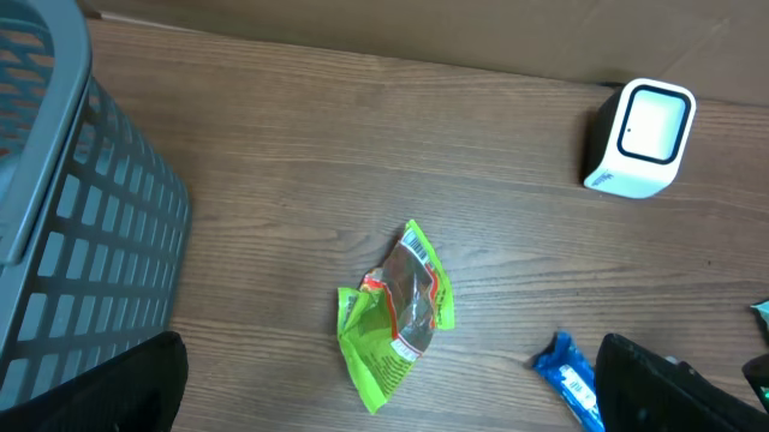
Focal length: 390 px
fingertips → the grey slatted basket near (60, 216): 9.9 in.
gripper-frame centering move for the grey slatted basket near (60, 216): Left: 8.0 in; down: 1.3 in.
